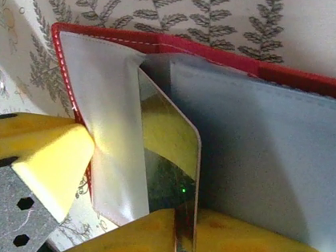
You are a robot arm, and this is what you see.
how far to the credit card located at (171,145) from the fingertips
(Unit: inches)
It's 0.9 inches.
